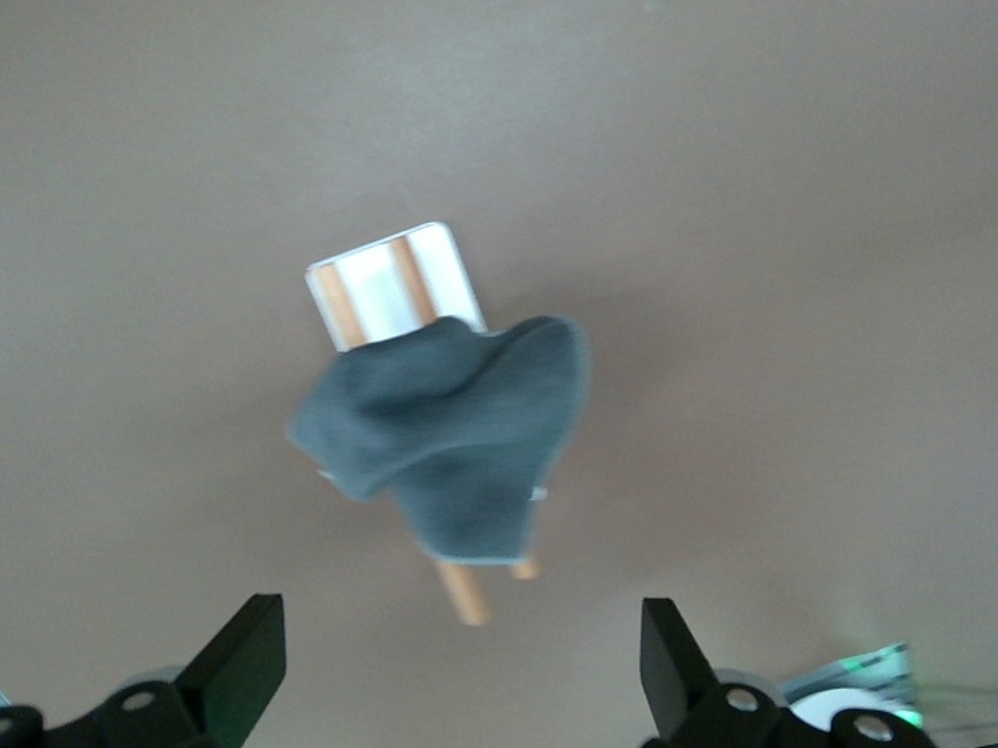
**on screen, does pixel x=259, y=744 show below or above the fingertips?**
Below.

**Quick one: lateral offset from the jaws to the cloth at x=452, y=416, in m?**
Left 0.019 metres.

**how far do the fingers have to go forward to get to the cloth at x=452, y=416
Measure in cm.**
About 18.3 centimetres.

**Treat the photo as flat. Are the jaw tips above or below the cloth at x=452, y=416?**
Below.

